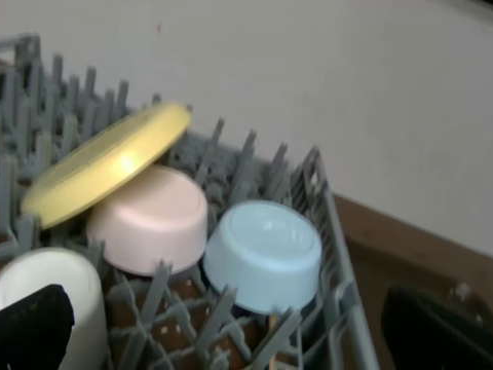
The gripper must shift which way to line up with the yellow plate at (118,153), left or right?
left
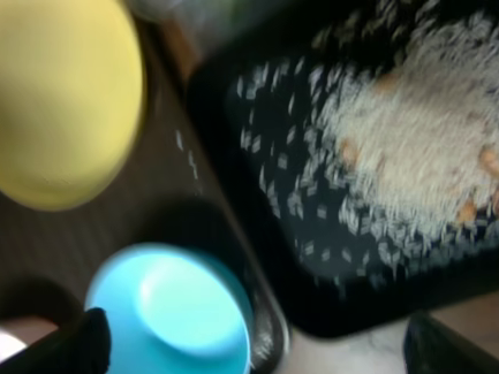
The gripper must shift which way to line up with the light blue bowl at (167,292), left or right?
left
